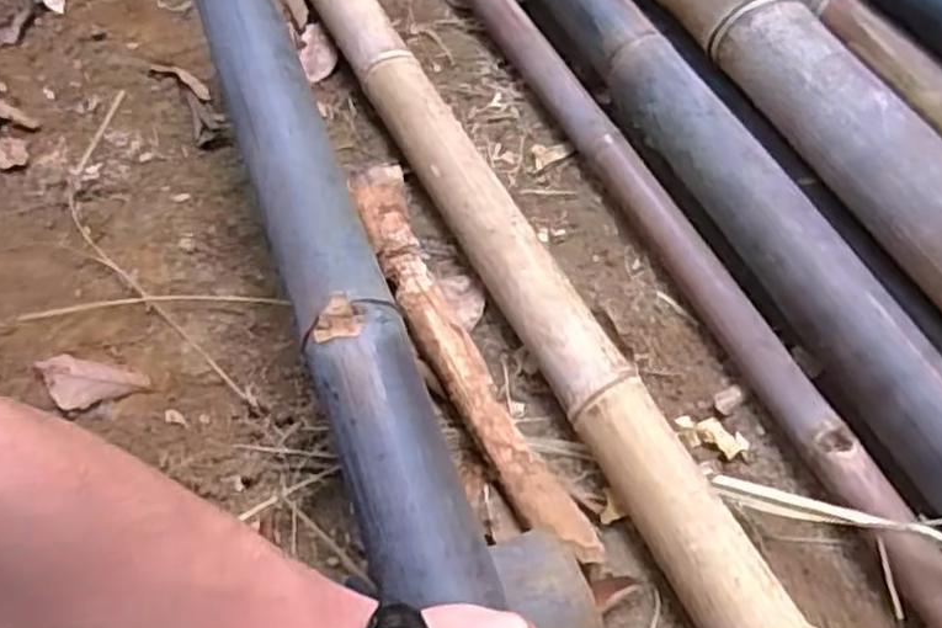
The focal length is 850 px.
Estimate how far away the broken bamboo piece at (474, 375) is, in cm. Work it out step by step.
Opposite edges: (369, 167), (584, 566)
True span: about 38.9 cm
Apparent span = sqrt((584 - 369)^2 + (566 - 167)^2) = 453 px
Distance from the camera = focal length * true span / apparent span = 850 * 38.9 / 453 = 73.0 cm
